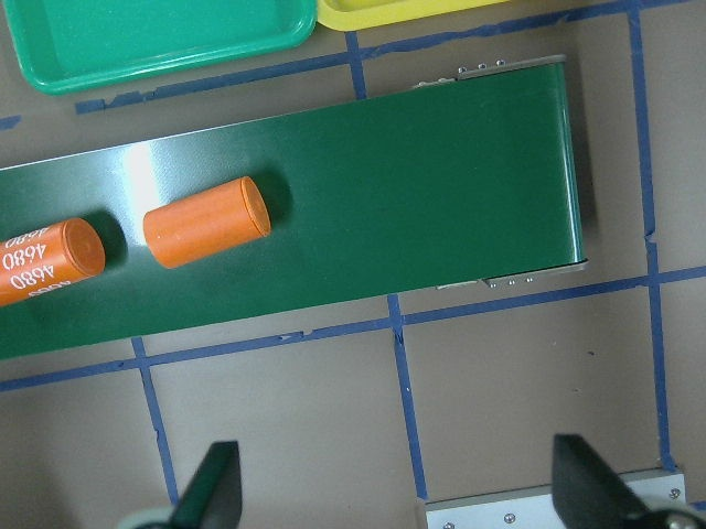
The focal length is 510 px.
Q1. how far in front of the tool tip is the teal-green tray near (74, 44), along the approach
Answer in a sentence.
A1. The teal-green tray near (74, 44) lies ahead of the gripper tips, along the gripper axis, by 11.9 in.

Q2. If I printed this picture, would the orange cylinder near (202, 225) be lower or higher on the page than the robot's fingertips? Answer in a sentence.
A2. In the picture, the orange cylinder near (202, 225) appears higher than the robot's fingertips.

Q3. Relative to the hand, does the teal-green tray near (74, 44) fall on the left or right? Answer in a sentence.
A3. For alignment with the teal-green tray near (74, 44), the direction of travel is left.

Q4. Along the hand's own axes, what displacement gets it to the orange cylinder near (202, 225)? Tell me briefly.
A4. Move 4.8 in left, 2.5 in up and 8.4 in forward.

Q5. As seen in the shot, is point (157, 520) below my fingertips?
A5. Yes.

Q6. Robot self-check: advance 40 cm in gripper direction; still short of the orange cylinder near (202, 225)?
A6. No.

